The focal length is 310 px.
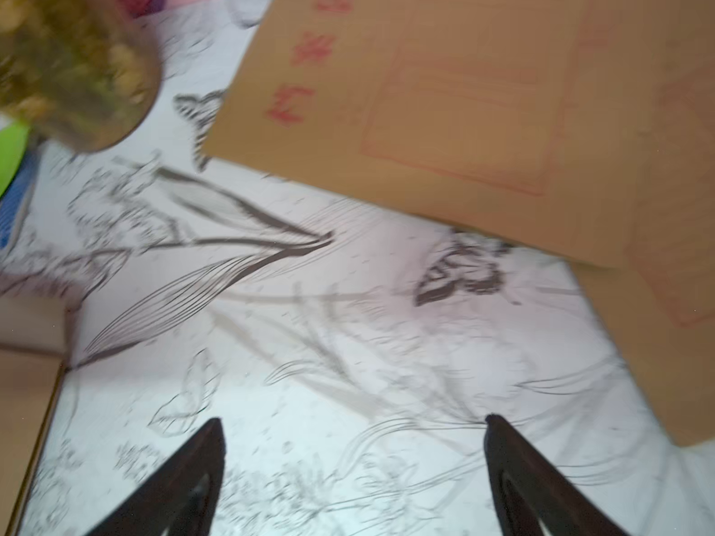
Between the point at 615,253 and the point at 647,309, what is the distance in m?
0.035

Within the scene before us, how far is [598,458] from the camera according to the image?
0.177 meters

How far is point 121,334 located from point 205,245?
97mm

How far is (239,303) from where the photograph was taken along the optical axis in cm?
23.9

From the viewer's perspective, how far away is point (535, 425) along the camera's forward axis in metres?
0.186

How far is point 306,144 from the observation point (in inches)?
10.10

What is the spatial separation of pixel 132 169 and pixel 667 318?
0.432 meters

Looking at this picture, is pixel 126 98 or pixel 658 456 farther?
pixel 126 98

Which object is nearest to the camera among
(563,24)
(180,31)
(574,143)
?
(574,143)

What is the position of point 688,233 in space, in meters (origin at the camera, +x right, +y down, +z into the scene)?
(0.203, -0.020, 0.189)

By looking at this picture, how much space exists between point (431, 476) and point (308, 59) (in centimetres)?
32.2

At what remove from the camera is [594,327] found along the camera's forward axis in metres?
0.191

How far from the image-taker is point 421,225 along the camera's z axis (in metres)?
0.226

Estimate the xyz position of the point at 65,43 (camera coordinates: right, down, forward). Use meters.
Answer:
(-0.232, -0.166, 0.235)

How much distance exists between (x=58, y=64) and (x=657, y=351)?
46.3 centimetres

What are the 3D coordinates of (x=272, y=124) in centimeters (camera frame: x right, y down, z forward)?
(-7.6, -11.9, 26.8)

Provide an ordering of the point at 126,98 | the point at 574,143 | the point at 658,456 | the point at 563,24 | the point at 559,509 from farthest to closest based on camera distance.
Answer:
the point at 126,98
the point at 563,24
the point at 574,143
the point at 658,456
the point at 559,509

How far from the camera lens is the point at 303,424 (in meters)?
0.211

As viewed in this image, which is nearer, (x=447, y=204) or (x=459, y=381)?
(x=459, y=381)

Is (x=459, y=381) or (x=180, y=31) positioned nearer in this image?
(x=459, y=381)

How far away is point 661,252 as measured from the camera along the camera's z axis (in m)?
0.190

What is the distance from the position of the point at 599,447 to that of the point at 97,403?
0.353m

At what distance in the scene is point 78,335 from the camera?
0.262m
